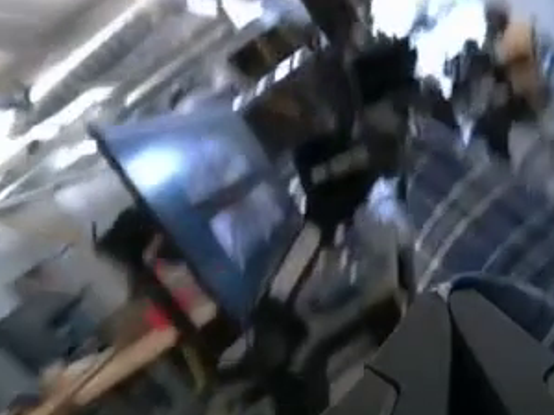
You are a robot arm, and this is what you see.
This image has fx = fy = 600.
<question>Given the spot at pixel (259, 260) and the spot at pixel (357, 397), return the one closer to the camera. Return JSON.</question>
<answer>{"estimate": "spot at pixel (357, 397)"}</answer>
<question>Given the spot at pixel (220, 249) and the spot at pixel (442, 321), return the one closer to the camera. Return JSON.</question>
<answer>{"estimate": "spot at pixel (442, 321)"}</answer>
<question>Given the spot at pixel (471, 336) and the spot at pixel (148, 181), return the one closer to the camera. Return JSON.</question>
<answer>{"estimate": "spot at pixel (471, 336)"}</answer>
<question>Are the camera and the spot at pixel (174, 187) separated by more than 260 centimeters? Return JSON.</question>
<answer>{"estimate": false}</answer>
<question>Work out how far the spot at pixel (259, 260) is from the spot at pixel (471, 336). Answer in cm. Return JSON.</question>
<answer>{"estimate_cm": 115.9}</answer>
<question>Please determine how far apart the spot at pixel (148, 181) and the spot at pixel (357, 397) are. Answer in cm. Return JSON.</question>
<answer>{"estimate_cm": 104.2}</answer>
